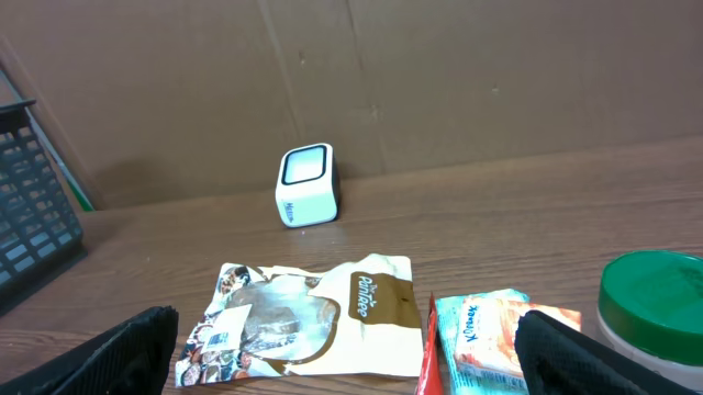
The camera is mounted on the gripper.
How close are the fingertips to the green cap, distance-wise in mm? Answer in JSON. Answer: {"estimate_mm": 194}
